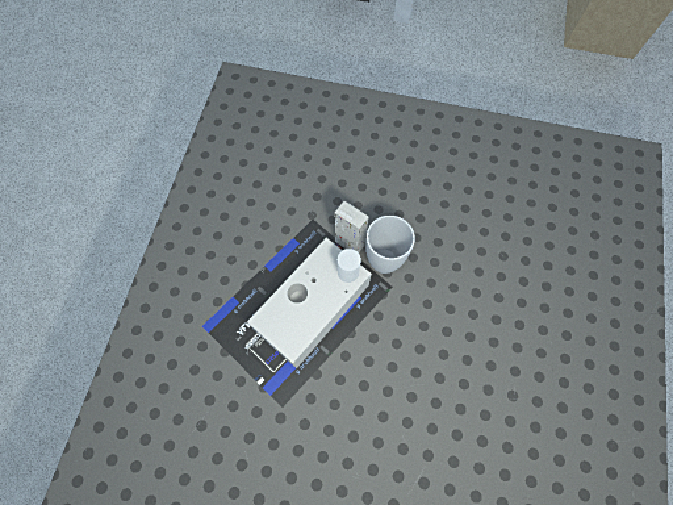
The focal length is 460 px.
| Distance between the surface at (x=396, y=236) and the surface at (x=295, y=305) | 22.7 cm |
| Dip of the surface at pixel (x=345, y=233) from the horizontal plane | 90° |
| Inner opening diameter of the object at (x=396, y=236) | 7.6 cm |
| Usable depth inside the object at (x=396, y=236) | 11.7 cm |
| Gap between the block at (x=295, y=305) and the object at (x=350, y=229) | 2.6 cm |
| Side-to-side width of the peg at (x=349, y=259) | 3.8 cm |
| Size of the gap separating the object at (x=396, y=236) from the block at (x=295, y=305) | 1.8 cm |
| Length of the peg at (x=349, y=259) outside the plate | 6.5 cm |
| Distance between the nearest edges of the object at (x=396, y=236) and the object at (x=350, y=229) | 0.8 cm |
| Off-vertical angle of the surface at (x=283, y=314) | 90° |
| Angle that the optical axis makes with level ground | 69° |
